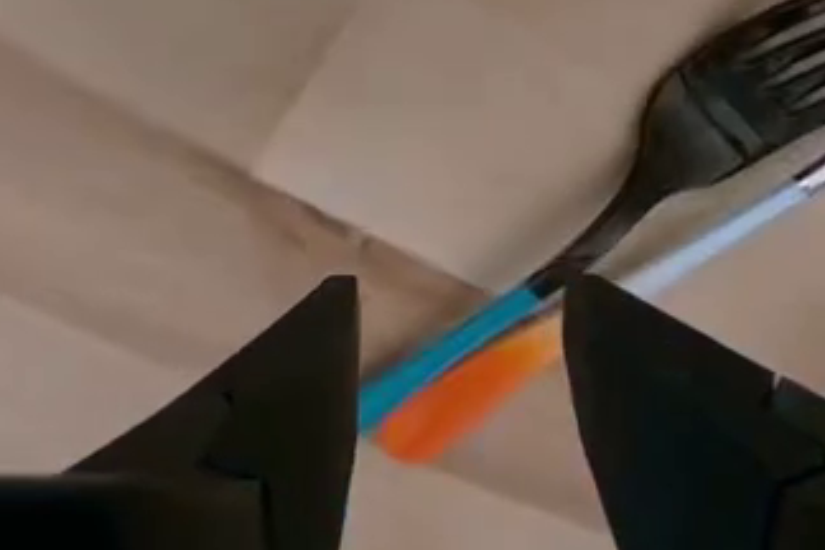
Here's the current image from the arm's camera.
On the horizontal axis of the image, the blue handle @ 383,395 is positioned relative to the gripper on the left.
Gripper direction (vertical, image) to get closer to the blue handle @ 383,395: down.
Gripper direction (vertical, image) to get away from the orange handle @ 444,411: up.
